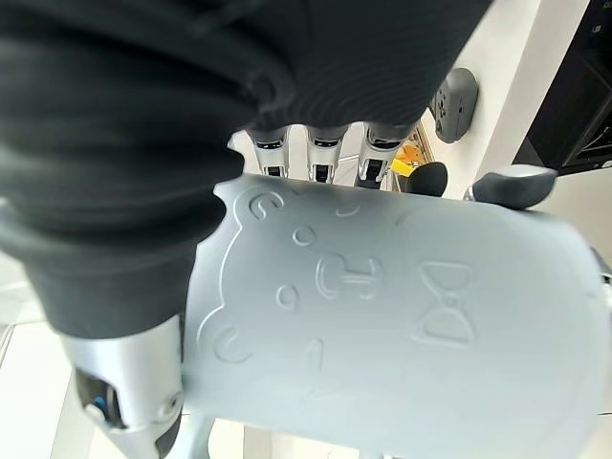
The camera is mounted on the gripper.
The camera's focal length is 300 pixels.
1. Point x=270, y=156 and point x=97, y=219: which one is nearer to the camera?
Point x=97, y=219
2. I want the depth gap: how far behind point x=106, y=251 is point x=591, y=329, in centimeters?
3.1 centimeters
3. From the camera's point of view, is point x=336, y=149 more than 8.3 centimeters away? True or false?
True
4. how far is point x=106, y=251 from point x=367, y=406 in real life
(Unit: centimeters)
7.6 centimeters
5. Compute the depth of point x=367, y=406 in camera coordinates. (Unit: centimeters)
8.4 centimeters
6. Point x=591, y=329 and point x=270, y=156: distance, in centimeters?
13.1 centimeters
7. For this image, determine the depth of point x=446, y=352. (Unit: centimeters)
8.0 centimeters
